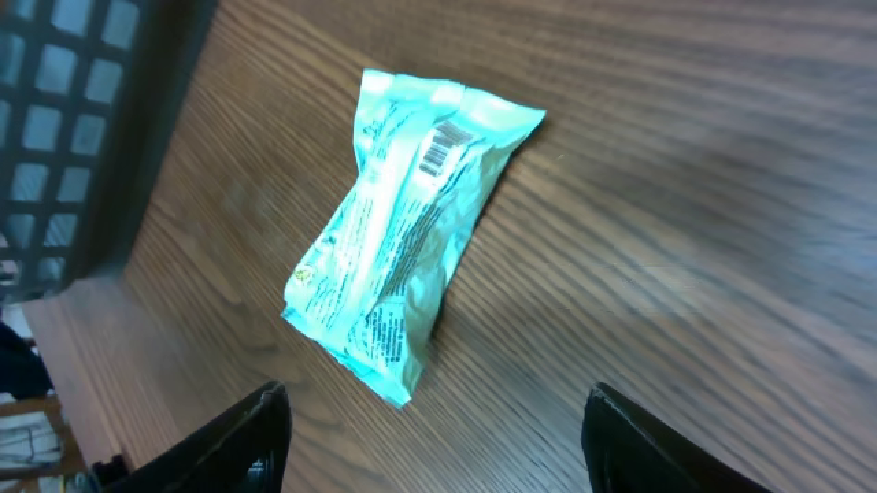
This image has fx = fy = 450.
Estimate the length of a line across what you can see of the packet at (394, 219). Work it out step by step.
Real size: about 12.2 cm
Opposite edges: (332, 352), (458, 84)
Apparent size = sqrt((458 - 332)^2 + (352 - 84)^2) = 296 px
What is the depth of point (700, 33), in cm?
14.3
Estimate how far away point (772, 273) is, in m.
0.133
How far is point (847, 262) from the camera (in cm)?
12.3
